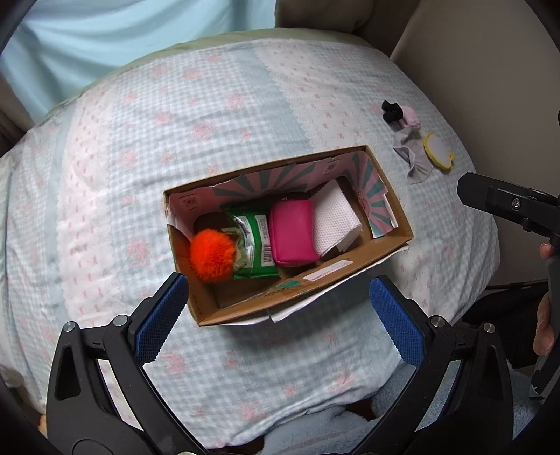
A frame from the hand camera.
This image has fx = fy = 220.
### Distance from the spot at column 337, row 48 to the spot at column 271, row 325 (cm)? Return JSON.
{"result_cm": 80.4}

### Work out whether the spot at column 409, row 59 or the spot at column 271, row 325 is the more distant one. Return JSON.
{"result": "spot at column 409, row 59"}

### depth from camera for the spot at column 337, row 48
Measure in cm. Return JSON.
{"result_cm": 55.5}

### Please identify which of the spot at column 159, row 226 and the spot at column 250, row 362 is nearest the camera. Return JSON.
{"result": "spot at column 250, row 362"}

